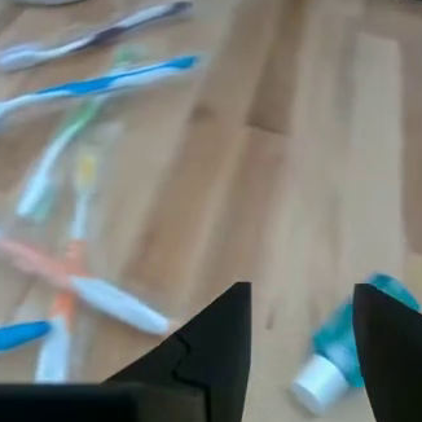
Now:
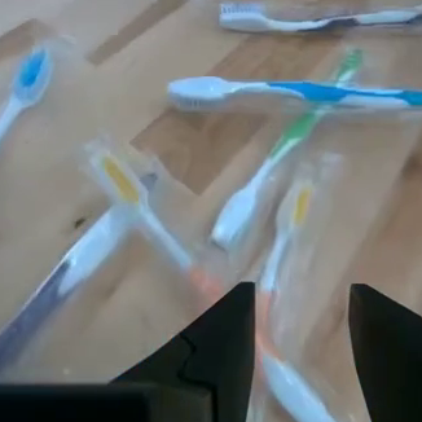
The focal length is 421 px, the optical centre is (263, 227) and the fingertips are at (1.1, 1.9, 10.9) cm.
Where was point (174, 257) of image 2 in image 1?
out of view
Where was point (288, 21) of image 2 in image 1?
[56, 48]
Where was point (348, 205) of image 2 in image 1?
[139, 157]
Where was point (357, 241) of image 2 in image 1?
[154, 180]
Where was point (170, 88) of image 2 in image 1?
out of view
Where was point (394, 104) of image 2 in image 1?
[164, 72]
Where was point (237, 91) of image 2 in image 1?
[11, 106]
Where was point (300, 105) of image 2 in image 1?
[80, 100]
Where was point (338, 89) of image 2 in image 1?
[105, 78]
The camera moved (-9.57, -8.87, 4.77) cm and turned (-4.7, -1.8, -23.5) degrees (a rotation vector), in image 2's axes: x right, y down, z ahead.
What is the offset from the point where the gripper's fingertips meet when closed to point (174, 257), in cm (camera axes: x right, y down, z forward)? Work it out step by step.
In image 1: out of view, so can't triangulate
Depth by eye ≈ 20.2 cm
Right of the camera = (x − centre x) × depth / focal length = (174 − 263) × 20.2 / 421 = -4.3 cm
Down from the camera = (y − centre y) × depth / focal length = (257 − 227) × 20.2 / 421 = 1.4 cm
From the fingertips = (right, down, depth) − fingertips = (-4.3, 1.4, 20.2) − (1.1, 1.9, 10.9) = (-5.4, -0.5, 9.3) cm
If I closed now, would that point be between the fingertips? no
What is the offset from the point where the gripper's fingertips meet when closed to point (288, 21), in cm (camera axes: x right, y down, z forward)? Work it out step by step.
In image 1: (56, 48)
Lens distortion: small
With the camera's turn undone = (56, 48) rotated by (4.7, 1.8, 23.5) degrees = (161, -60)
Disparity in x = 161 − 288 = -127 px
Pixels from centre = 161 − 263 = -102 px
Depth = (focal length × move right − pixels from centre × move ahead) / disparity = (421 × (-9.57) − (-102) × 4.77) / (-127) = (-4028.97 − (-486.54)) / (-127) = -3542.43 / (-127) = 27.9 cm
Right of the camera ≈ 1.6 cm
Down from the camera ≈ -13.8 cm
From the fingertips = (right, down, depth) − fingertips = (1.6, -13.8, 27.9) − (1.1, 1.9, 10.9) = (0.5, -15.7, 17.0) cm
If I closed now, would that point be between the fingertips? no
